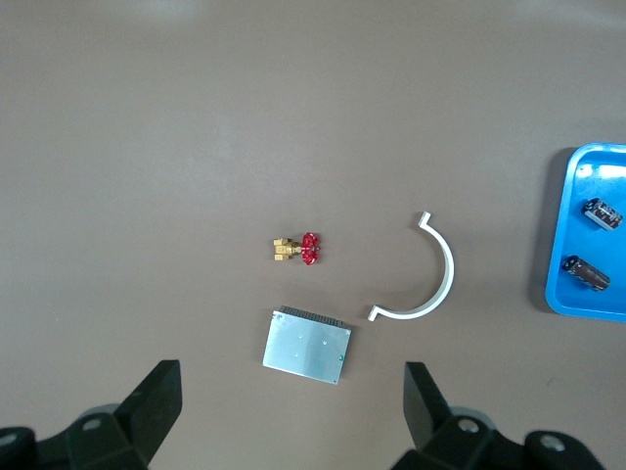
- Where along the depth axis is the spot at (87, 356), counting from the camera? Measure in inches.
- Approximately 27.7 inches.
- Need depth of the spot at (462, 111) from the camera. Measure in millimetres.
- Approximately 591 millimetres.
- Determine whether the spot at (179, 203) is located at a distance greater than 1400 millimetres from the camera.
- No.
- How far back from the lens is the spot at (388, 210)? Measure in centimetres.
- Approximately 62.0 centimetres.
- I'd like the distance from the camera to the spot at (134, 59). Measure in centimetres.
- Approximately 63.1 centimetres.
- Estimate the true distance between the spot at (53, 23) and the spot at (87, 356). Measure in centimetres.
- Approximately 58.9 centimetres.
